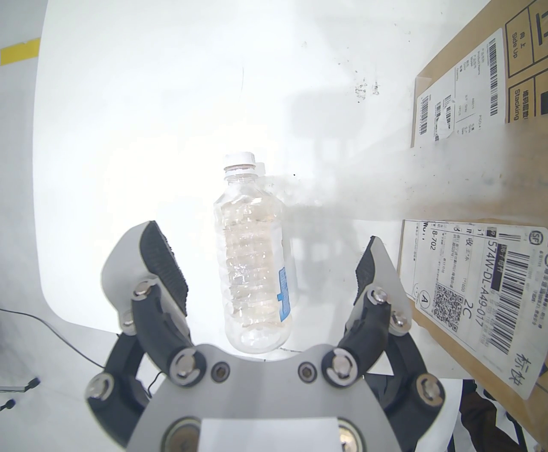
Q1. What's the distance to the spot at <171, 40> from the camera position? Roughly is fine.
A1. about 0.21 m

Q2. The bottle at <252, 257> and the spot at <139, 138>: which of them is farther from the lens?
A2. the spot at <139, 138>

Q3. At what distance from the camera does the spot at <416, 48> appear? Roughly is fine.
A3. about 0.19 m

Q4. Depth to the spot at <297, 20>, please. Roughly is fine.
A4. about 0.20 m

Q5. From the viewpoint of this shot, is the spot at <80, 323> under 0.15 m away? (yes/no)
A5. no

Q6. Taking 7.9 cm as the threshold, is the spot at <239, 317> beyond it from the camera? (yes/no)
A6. yes

